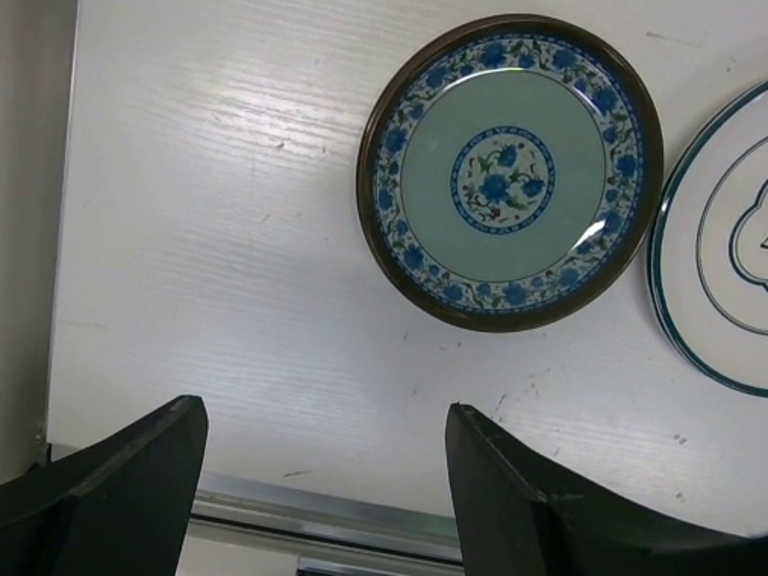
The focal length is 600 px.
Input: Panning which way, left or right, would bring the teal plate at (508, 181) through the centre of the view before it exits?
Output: right
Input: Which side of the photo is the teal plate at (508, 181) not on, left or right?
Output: left
